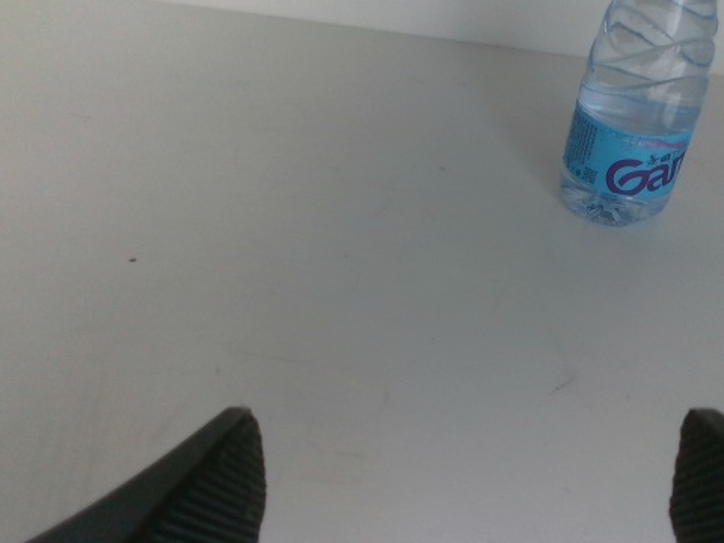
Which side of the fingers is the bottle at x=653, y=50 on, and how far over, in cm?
10.1 centimetres to the right
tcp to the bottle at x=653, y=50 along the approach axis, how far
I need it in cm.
Around 26.1 centimetres
